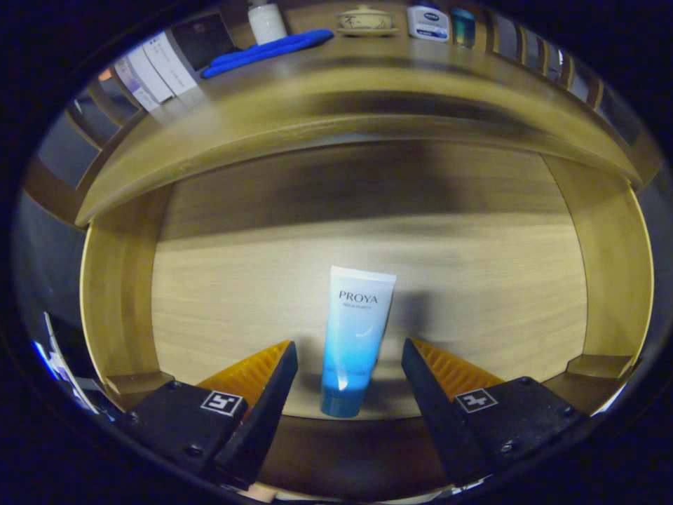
Query: Tell me the distance from the viewpoint to the spot at pixel (269, 272).
1) 0.174 m
2) 0.373 m
3) 0.803 m
4) 0.081 m
Result: 1) 0.174 m
Query: For this image, determine the depth of the spot at pixel (472, 268).
1) 0.069 m
2) 0.218 m
3) 0.149 m
4) 0.101 m
Result: 3) 0.149 m
Query: Which is farther out, the spot at pixel (255, 341) or the spot at pixel (219, 402)?
1) the spot at pixel (255, 341)
2) the spot at pixel (219, 402)
Result: 1) the spot at pixel (255, 341)
Query: From where this photo was taken, how far away is the spot at pixel (524, 158)?
1) 0.092 m
2) 0.029 m
3) 0.164 m
4) 0.052 m
Result: 3) 0.164 m
Query: Tell me how far into the scene the spot at pixel (310, 416) sits, measured from the camera.
1) 0.022 m
2) 0.135 m
3) 0.040 m
4) 0.074 m
Result: 2) 0.135 m
Query: Using depth, how far is the spot at pixel (255, 341) from the spot at pixel (524, 158)?
1) 0.718 m
2) 0.344 m
Result: 2) 0.344 m
